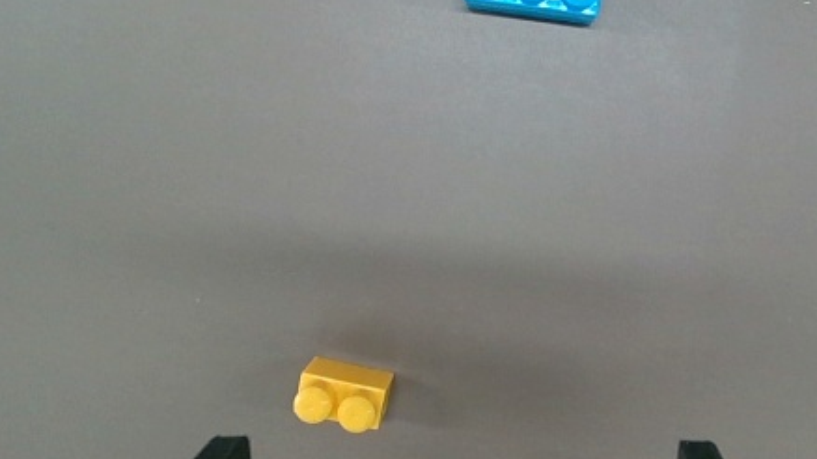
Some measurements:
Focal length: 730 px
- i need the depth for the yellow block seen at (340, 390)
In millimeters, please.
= 518
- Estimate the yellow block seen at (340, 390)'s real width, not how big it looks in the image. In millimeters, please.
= 62
